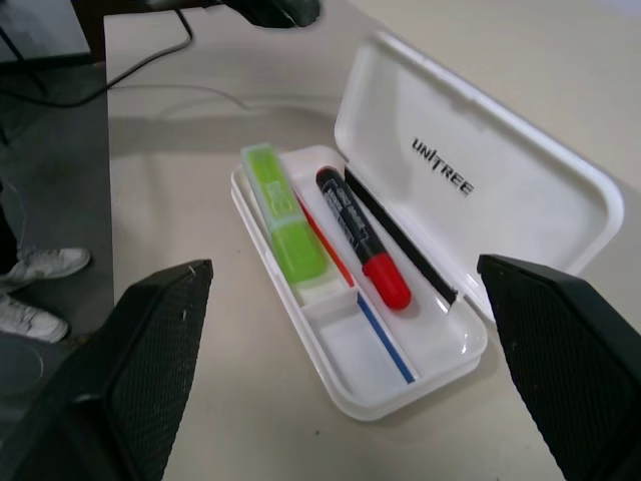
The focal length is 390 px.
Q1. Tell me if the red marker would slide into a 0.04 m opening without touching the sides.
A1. yes

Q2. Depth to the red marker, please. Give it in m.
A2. 0.233

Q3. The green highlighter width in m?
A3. 0.024

